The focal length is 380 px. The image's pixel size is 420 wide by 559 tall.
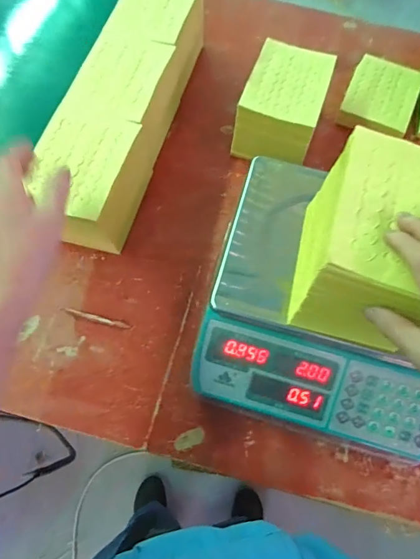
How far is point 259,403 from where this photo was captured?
17.71 inches

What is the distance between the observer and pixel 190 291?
1.780 feet

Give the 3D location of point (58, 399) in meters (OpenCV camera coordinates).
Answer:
(-0.188, 0.149, 0.473)

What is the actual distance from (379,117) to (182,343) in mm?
496

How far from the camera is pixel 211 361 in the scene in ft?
1.481

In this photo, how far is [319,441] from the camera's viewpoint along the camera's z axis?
18.50 inches

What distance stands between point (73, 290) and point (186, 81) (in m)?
0.423

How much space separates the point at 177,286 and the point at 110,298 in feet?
0.313

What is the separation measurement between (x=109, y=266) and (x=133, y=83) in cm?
26.2

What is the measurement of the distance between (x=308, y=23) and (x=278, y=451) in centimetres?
77.6

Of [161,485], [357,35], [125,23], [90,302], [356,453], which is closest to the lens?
[356,453]

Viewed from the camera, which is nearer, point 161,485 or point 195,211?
point 195,211

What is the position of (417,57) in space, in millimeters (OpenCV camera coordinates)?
(399, -427, 732)

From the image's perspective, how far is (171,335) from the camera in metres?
0.516

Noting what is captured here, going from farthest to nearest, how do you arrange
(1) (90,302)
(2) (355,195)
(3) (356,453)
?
(1) (90,302) > (3) (356,453) > (2) (355,195)

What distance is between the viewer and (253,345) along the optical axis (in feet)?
1.461

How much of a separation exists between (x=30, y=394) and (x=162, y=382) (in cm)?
16.3

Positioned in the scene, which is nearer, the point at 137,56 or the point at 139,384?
the point at 139,384

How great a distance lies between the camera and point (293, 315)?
1.349ft

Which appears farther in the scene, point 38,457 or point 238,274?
point 38,457

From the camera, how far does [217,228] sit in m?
0.582

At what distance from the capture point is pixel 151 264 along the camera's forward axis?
554 millimetres

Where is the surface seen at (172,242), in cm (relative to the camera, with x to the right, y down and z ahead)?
(-5.7, -5.6, 57.2)
